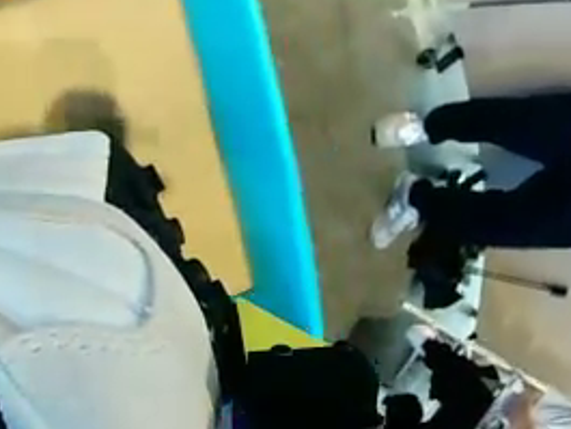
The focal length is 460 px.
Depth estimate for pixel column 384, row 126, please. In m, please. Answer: 1.495 m
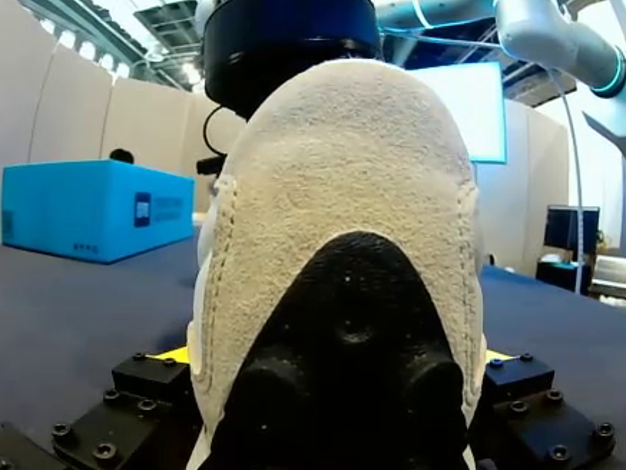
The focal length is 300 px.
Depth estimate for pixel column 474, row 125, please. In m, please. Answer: 1.524 m
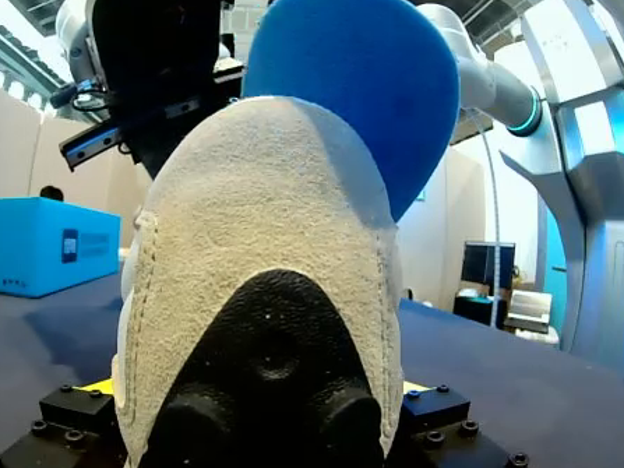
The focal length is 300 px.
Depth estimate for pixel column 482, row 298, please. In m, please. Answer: 2.142 m
